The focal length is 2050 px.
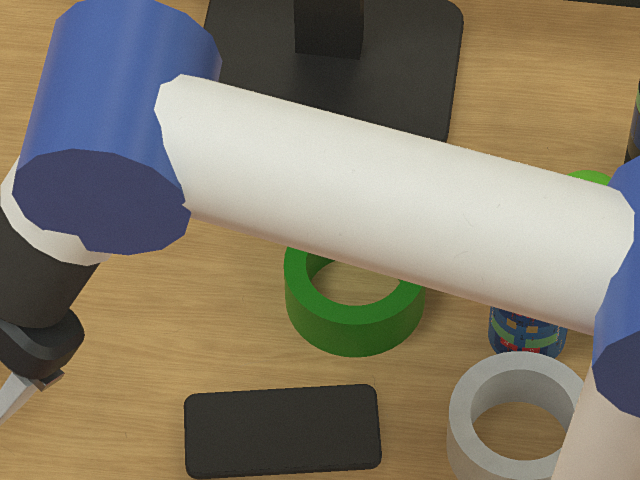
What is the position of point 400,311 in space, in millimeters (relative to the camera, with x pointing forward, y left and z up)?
(1546, -61, -54)

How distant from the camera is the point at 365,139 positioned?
100.7 centimetres

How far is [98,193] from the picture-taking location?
1044mm

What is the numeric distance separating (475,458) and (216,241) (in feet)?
0.983

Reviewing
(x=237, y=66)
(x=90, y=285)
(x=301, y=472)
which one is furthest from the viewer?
(x=237, y=66)

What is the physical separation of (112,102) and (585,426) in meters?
0.295

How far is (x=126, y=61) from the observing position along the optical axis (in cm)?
104.6

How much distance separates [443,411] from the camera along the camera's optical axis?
1.552 m

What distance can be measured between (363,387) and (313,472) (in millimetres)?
79

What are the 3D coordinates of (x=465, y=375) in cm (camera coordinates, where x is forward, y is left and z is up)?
(151.4, -10.7, -10.0)

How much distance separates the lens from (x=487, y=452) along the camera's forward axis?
147.7 cm

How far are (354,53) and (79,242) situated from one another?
67.9 centimetres

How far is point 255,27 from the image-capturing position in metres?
1.753

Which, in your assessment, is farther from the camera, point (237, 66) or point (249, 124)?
point (237, 66)

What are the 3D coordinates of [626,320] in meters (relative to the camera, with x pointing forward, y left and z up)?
(0.927, -0.138, -0.036)

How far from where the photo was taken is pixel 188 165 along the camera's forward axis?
1.028 m

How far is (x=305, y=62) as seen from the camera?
1.731 metres

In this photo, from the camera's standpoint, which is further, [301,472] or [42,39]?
[42,39]

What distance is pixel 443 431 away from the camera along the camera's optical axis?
1542 millimetres

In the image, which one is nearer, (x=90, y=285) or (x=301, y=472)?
(x=301, y=472)

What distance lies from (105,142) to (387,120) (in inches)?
27.53

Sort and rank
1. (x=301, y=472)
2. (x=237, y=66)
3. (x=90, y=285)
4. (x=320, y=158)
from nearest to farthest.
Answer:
(x=320, y=158) → (x=301, y=472) → (x=90, y=285) → (x=237, y=66)

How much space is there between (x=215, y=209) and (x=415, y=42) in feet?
2.415
